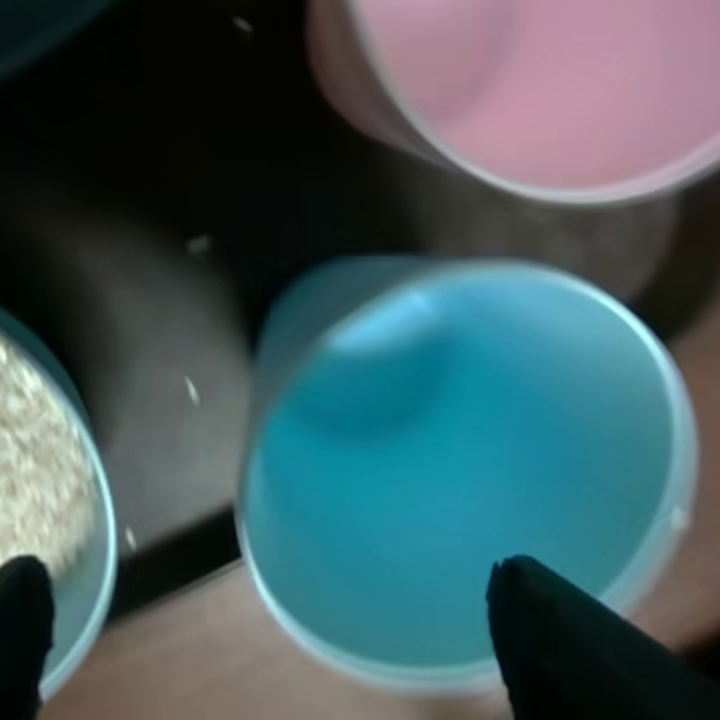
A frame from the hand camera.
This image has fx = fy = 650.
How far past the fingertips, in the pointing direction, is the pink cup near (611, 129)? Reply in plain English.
Along where the gripper points, the separation between its tips and the pink cup near (611, 129) is 3.2 centimetres.
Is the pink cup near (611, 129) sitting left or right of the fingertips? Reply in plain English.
Relative to the gripper, the pink cup near (611, 129) is on the right.
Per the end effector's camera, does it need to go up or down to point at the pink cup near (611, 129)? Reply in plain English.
From the wrist cam's viewpoint, getting the tool on the pink cup near (611, 129) means going up.
